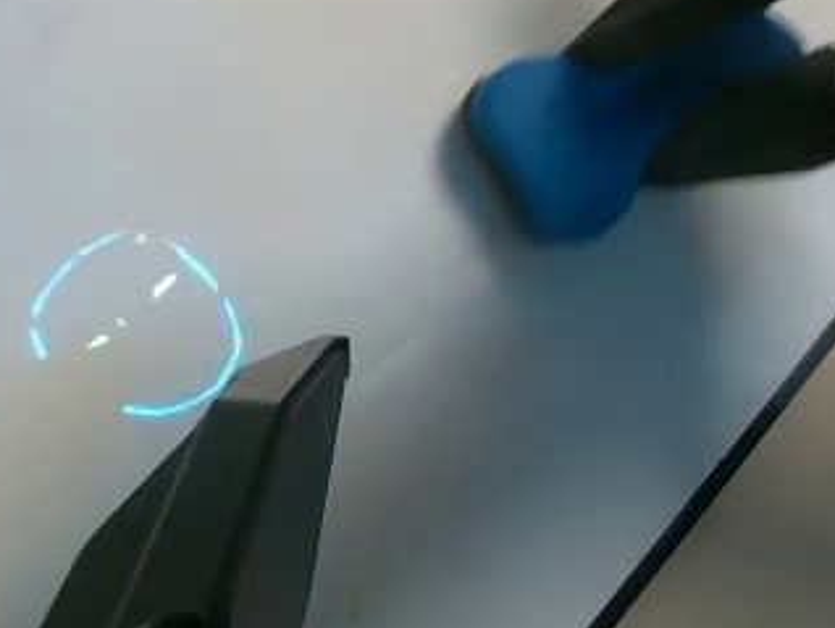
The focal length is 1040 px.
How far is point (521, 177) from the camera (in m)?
0.214
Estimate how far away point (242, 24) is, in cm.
18.2
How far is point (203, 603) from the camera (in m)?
0.079
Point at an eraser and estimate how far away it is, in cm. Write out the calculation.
Position in the image: (571, 156)
Edges: (499, 183), (766, 17)
Apparent span = √((766 − 499)² + (183 − 17)²) = 314 px
Real span ≈ 6.6 cm
Depth = focal length × real span / apparent span = 1040 × 6.6 / 314 = 21.9 cm
